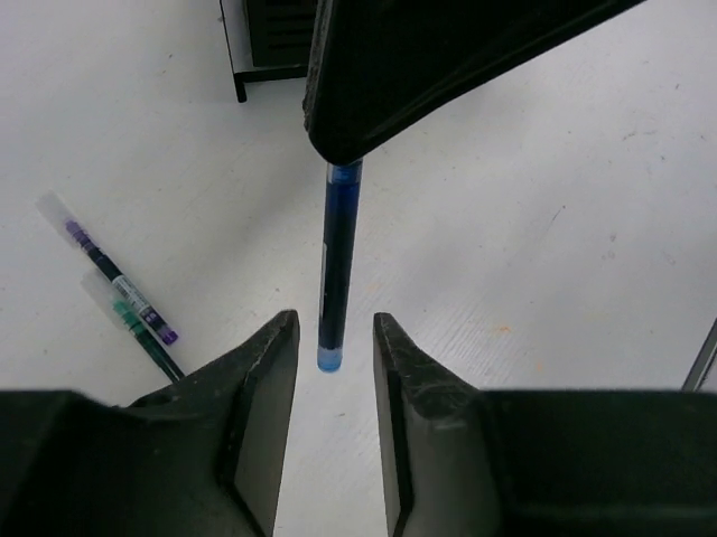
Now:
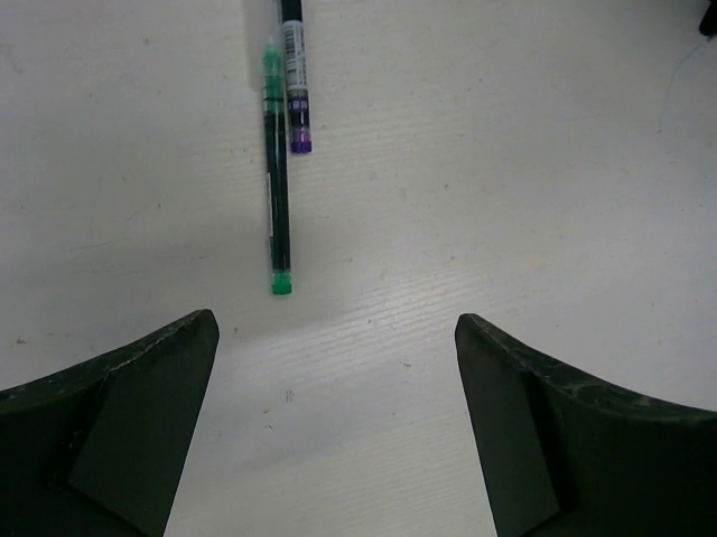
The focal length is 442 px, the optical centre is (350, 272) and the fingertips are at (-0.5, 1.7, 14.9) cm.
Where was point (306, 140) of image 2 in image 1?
[170, 331]
